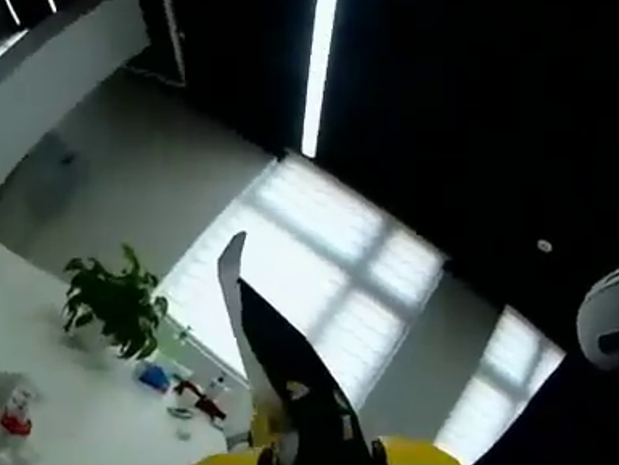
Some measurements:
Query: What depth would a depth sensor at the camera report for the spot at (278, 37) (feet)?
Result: 7.5
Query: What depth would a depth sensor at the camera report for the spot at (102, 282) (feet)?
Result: 3.0
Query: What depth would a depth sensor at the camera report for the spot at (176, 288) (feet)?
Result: 8.1
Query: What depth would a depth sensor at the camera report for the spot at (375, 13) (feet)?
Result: 5.7
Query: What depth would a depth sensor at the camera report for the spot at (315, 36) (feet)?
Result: 5.6
